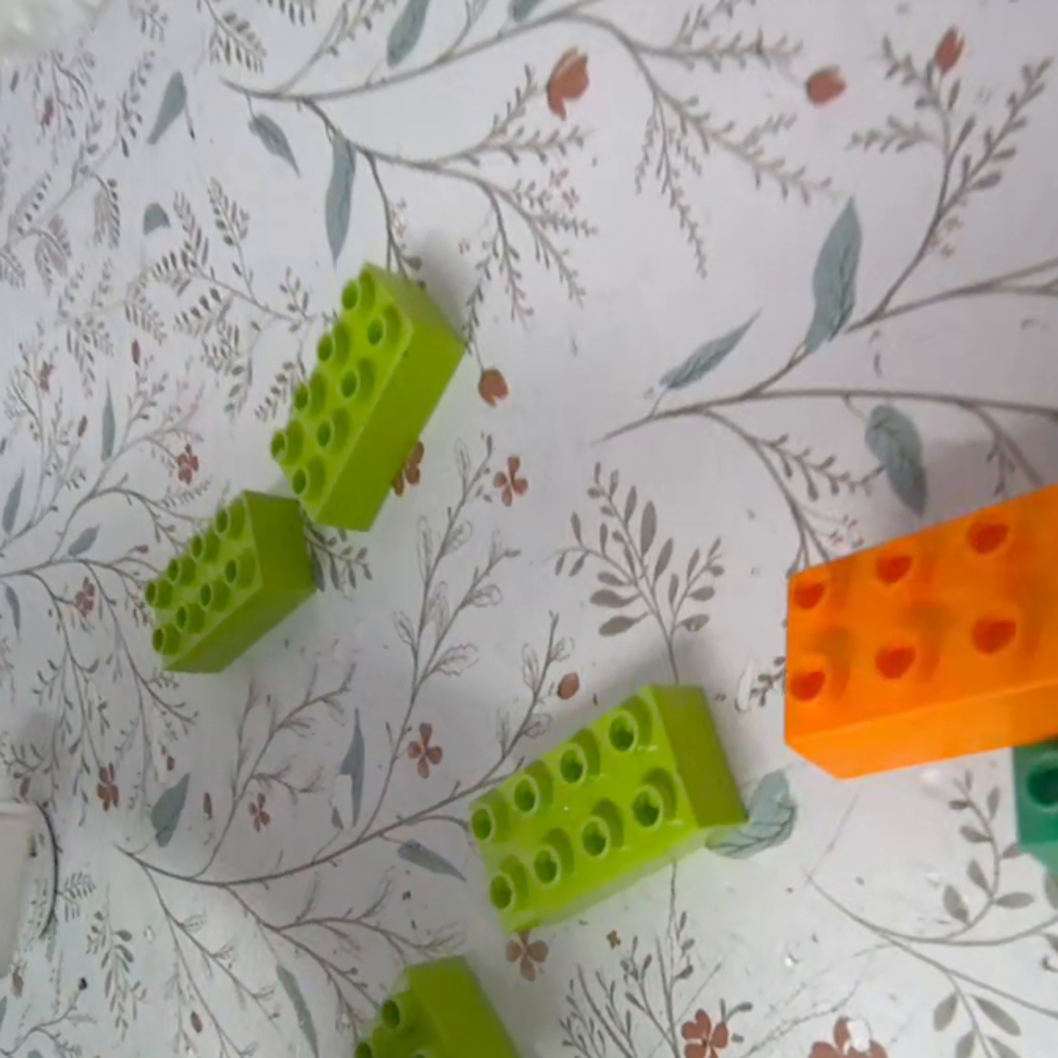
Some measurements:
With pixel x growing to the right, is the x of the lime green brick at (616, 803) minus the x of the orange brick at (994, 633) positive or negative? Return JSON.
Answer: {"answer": "negative"}
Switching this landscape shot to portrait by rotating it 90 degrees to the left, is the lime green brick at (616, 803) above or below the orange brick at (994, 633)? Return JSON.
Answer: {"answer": "below"}
